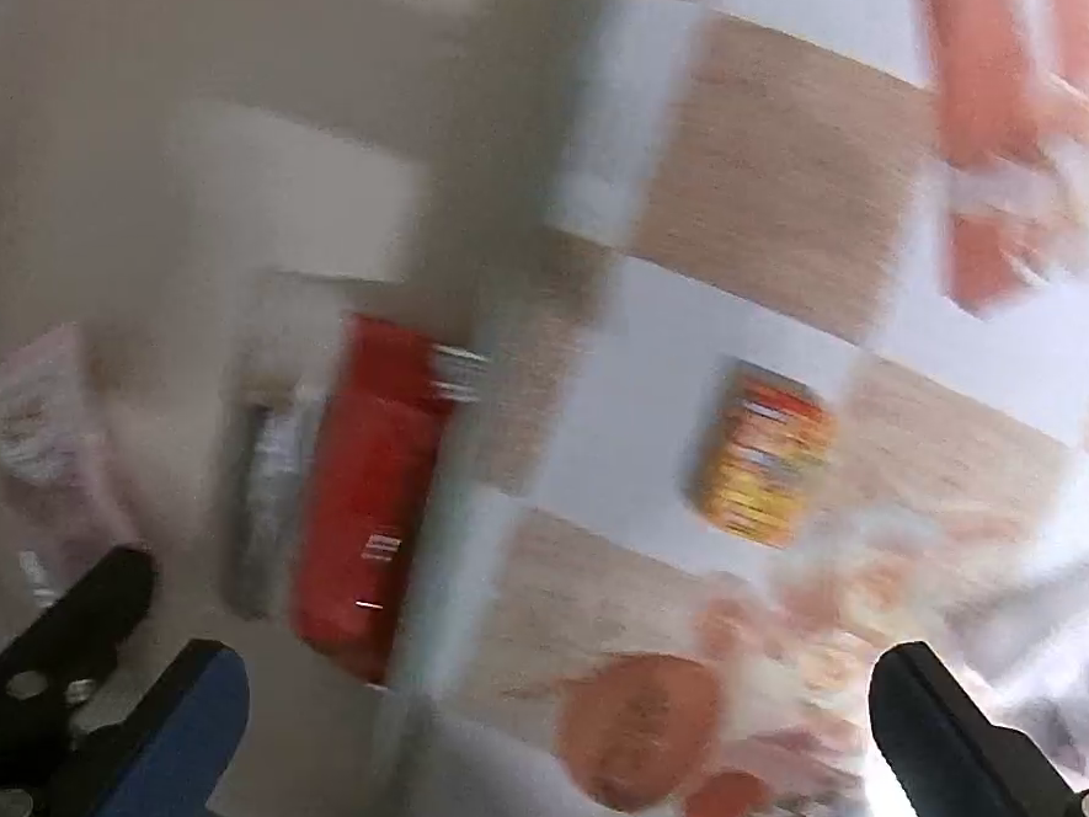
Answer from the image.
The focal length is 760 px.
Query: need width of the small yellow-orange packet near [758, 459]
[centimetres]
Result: That'd be about 2.1 centimetres.
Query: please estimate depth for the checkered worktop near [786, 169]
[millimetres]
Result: Depth: 141 millimetres.
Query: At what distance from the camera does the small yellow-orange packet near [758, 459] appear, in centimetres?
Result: I'd estimate 14.9 centimetres.
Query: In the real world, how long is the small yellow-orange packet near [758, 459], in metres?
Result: Somewhere around 0.033 metres.
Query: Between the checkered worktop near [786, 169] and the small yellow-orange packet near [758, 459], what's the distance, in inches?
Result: Close to 2.3 inches.
